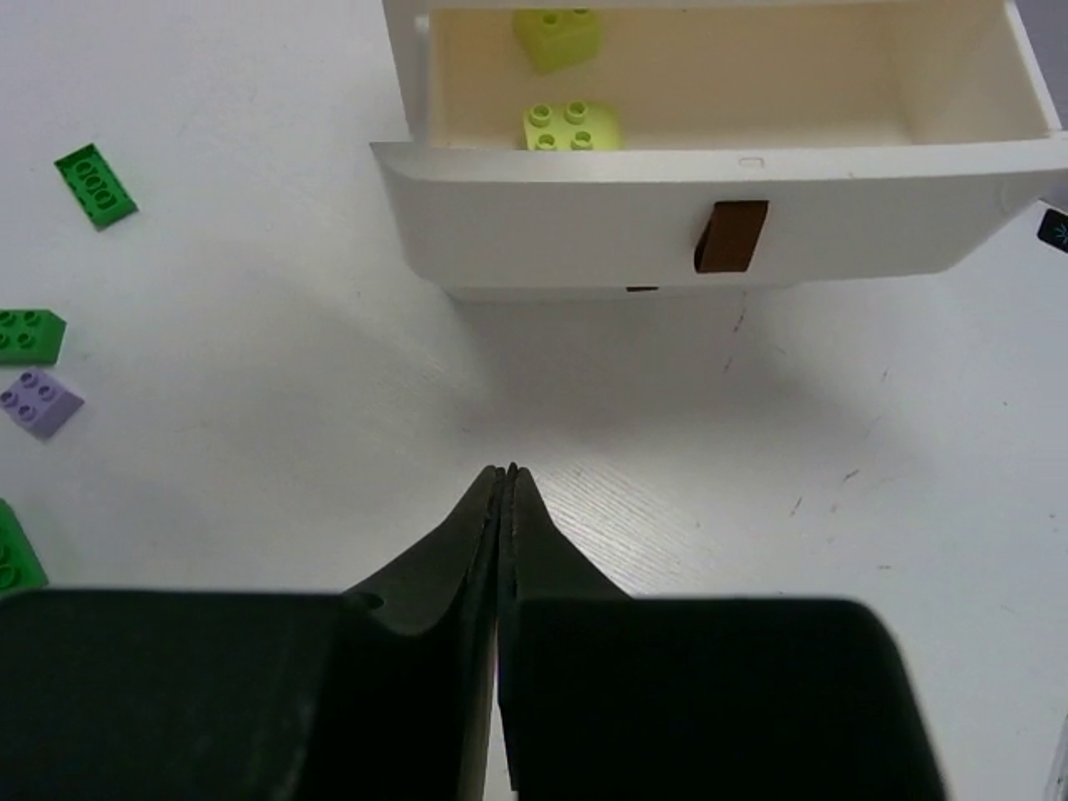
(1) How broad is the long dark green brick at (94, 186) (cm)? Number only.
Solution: 3.2
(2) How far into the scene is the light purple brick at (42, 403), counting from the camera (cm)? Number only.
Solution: 40.9
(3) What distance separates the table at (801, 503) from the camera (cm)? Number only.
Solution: 41.8
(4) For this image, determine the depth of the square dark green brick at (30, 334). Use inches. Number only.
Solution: 16.6
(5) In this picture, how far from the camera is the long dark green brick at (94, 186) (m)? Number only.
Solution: 0.479
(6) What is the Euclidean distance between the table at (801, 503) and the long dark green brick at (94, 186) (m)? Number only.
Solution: 0.550
